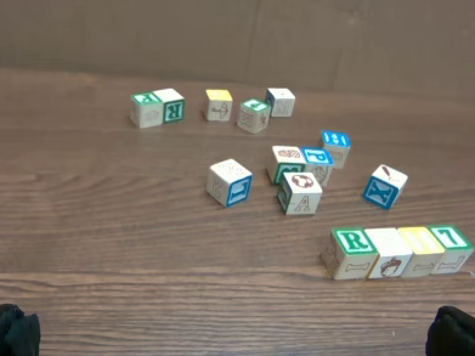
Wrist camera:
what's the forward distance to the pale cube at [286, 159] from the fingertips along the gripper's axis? In the pointing direction, the distance still to close between the jaws and the pale cube at [286, 159] is 30.2 centimeters.
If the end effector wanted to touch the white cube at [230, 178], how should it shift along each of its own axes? Using the gripper's own axes, the move from the fingertips to the white cube at [230, 178] is 1.0 centimeters to the right, 7.8 centimeters down and 26.0 centimeters forward.
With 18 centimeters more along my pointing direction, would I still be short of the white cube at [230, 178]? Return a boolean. true
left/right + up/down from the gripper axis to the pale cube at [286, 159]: To line the gripper up with the pale cube at [286, 159] in its own frame, it should move 6.8 centimeters to the right and 7.7 centimeters down.
